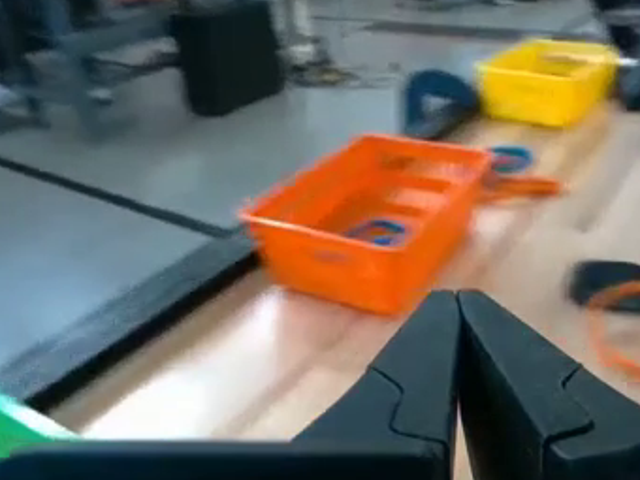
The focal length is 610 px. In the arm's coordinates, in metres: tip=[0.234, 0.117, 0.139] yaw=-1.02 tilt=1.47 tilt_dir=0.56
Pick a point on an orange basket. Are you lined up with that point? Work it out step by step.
Orange basket: at (398, 181)
Spot straight below the gripper: below the image
Gap right in the image ≈ -0.026 m
Gap up in the image ≈ 0.351 m
Image right, in the arm's axes = (cos(yaw), sin(yaw)) = (cos(-1.02), sin(-1.02)) = (0.523, -0.852)
Image up, in the arm's axes = (-sin(yaw), cos(yaw)) = (0.852, 0.523)
Move = gap right × image right + gap up × image up = -0.026 × (0.523, -0.852) + 0.351 × (0.852, 0.523) = (0.285, 0.206) m
New position = tip + move = (0.234, 0.117) + (0.285, 0.206) = (0.519, 0.323) m
Length of the move = √(0.285² + 0.206²) = 0.352 m
Lined up (within 0.02 m)? 0.352 ≥ 0.02, so no
